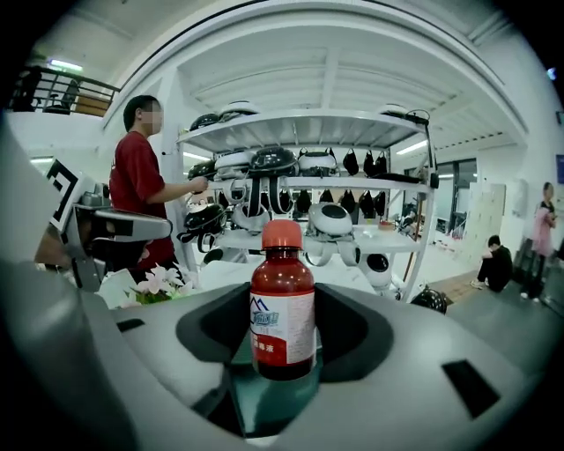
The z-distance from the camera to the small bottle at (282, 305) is 0.086 m.
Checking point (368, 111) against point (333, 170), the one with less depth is point (333, 170).
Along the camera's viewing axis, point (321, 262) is 0.773 m out.
